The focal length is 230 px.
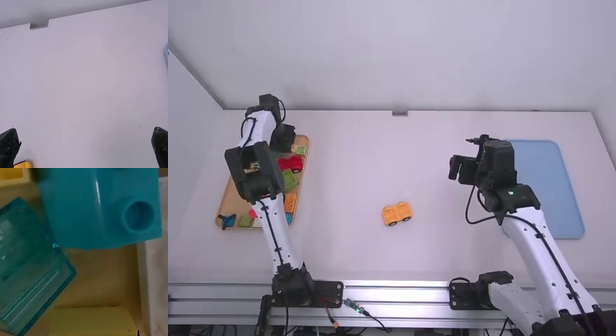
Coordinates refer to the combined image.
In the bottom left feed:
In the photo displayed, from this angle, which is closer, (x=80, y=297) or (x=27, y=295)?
(x=27, y=295)

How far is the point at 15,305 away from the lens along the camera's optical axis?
0.223 ft

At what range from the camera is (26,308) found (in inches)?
2.74

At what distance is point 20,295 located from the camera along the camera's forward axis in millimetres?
69

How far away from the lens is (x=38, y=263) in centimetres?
7.4

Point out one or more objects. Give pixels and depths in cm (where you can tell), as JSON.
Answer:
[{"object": "white block", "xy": [161, 284], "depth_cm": 8.8}, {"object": "small studded block", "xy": [92, 323], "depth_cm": 8.5}, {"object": "clear teal block", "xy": [9, 272]}]

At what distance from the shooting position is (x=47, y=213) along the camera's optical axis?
0.250 ft

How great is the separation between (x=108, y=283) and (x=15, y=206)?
0.158ft

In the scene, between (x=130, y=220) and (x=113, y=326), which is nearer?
(x=130, y=220)

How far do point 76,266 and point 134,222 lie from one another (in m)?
0.038

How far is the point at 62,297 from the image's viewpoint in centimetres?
9.6

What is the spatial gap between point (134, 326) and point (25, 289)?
43mm

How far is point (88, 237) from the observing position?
0.218ft

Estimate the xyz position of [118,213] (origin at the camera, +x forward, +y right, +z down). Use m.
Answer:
(0.060, 0.009, -0.010)

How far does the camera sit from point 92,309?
0.097m

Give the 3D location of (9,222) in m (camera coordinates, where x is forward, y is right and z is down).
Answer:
(0.070, -0.022, -0.009)
